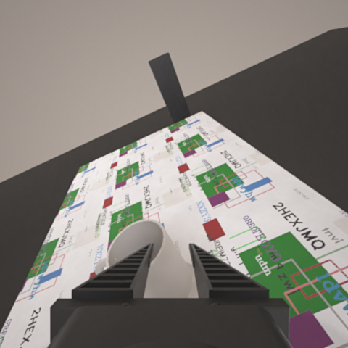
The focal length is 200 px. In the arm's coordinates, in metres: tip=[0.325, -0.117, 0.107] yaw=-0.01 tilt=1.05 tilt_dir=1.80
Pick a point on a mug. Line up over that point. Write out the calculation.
Mug: at (163, 268)
Spot straight below the gripper: (212, 308)
Gap right in the image ≈ -0.030 m
Gap up in the image ≈ 0.015 m
Image right, in the arm's axes = (cos(yaw), sin(yaw)) = (cos(-0.01), sin(-0.01)) = (1.000, -0.010)
Image up, in the arm's axes = (-sin(yaw), cos(yaw)) = (0.010, 1.000)
Move = gap right · image right + gap up · image up = -0.030 · (1.000, -0.010) + 0.015 · (0.010, 1.000) = (-0.030, 0.015) m
New position = tip + move = (0.325, -0.117) + (-0.030, 0.015) = (0.295, -0.102) m
Length of the move = √((-0.030)² + 0.015²) = 0.034 m
Lined up already (within 0.02 m)? 0.034 ≥ 0.02, so no
